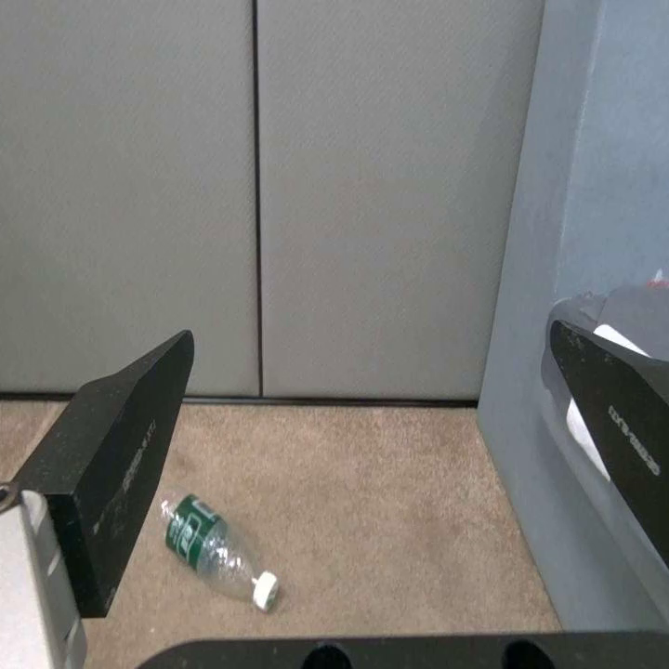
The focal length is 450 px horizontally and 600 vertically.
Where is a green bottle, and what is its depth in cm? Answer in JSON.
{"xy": [216, 551], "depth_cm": 55.4}
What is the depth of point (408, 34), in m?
0.621
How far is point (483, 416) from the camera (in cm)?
81.4
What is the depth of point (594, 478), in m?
0.443
